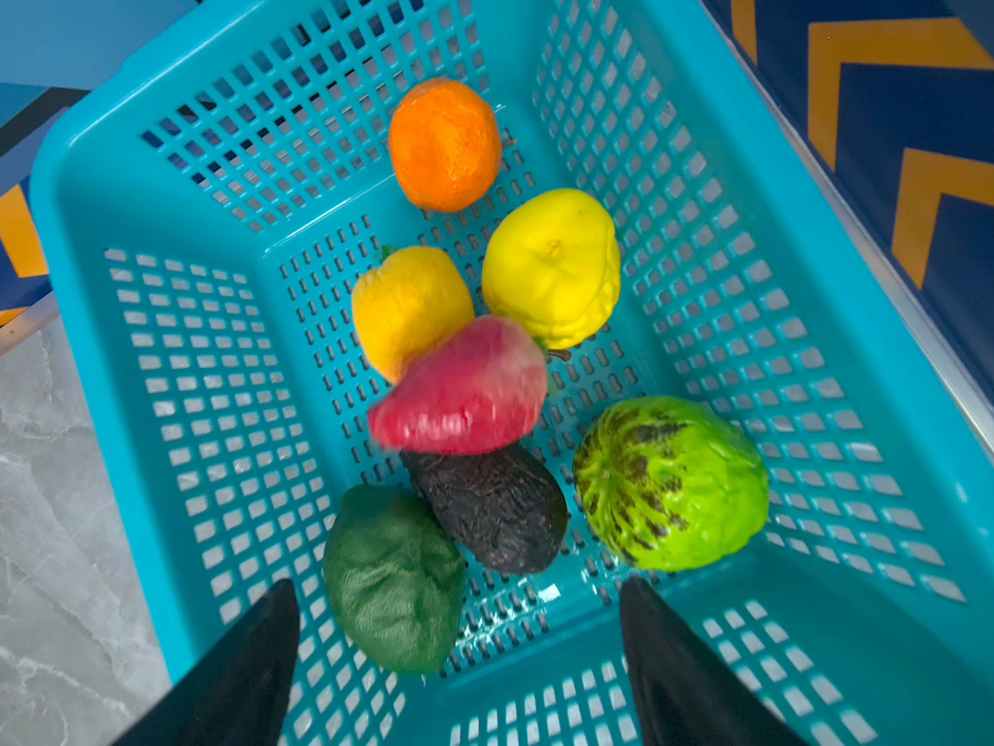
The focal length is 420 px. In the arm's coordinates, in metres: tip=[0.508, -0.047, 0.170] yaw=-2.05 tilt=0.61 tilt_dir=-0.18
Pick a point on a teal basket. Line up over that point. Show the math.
Teal basket: at (135, 452)
Spot straight below the gripper: (497, 508)
Gap right in the picture ≈ -0.138 m
Gap up in the picture ≈ 0.024 m
Picture right, in the arm's axes = (cos(yaw), sin(yaw)) = (cos(-2.05), sin(-2.05)) = (-0.461, -0.887)
Picture up, in the arm's axes = (-sin(yaw), cos(yaw)) = (0.887, -0.461)
Move = gap right × picture right + gap up × picture up = -0.138 × (-0.461, -0.887) + 0.024 × (0.887, -0.461) = (0.085, 0.111) m
New position = tip + move = (0.508, -0.047) + (0.085, 0.111) = (0.593, 0.064) m
Distance to move = √(0.085² + 0.111²) = 0.140 m
Lined up already (within 0.02 m)? 0.140 ≥ 0.02, so no
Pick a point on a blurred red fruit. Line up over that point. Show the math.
Blurred red fruit: at (460, 387)
Spot straight below the gripper: (497, 508)
Gap right in the picture ≈ -0.007 m
Gap up in the picture ≈ 0.047 m
Picture right, in the arm's axes = (cos(yaw), sin(yaw)) = (cos(-2.05), sin(-2.05)) = (-0.461, -0.887)
Picture up, in the arm's axes = (-sin(yaw), cos(yaw)) = (0.887, -0.461)
Move = gap right × picture right + gap up × picture up = -0.007 × (-0.461, -0.887) + 0.047 × (0.887, -0.461) = (0.045, -0.015) m
New position = tip + move = (0.508, -0.047) + (0.045, -0.015) = (0.553, -0.062) m
Distance to move = √(0.045² + (-0.015)²) = 0.047 m
Lined up already (within 0.02 m)? 0.047 ≥ 0.02, so no
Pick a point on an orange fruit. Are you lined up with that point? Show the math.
Orange fruit: at (445, 145)
Spot straight below the gripper: (497, 508)
Gap right in the picture ≈ -0.023 m
Gap up in the picture ≈ 0.158 m
Picture right, in the arm's axes = (cos(yaw), sin(yaw)) = (cos(-2.05), sin(-2.05)) = (-0.461, -0.887)
Picture up, in the arm's axes = (-sin(yaw), cos(yaw)) = (0.887, -0.461)
Move = gap right × picture right + gap up × picture up = -0.023 × (-0.461, -0.887) + 0.158 × (0.887, -0.461) = (0.151, -0.052) m
New position = tip + move = (0.508, -0.047) + (0.151, -0.052) = (0.659, -0.099) m
Distance to move = √(0.151² + (-0.052)²) = 0.160 m
Lined up (within 0.02 m)? 0.160 ≥ 0.02, so no
